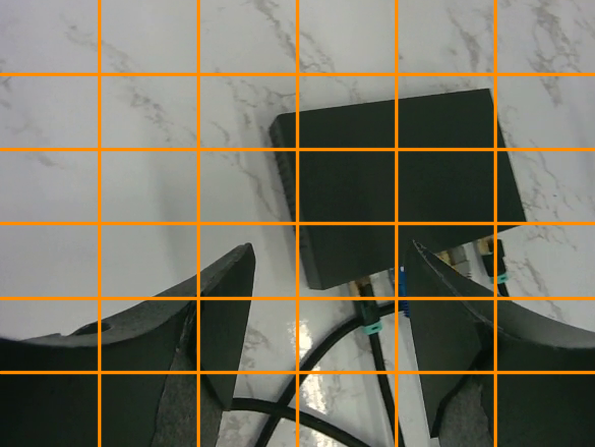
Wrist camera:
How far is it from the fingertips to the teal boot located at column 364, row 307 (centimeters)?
9.6 centimetres
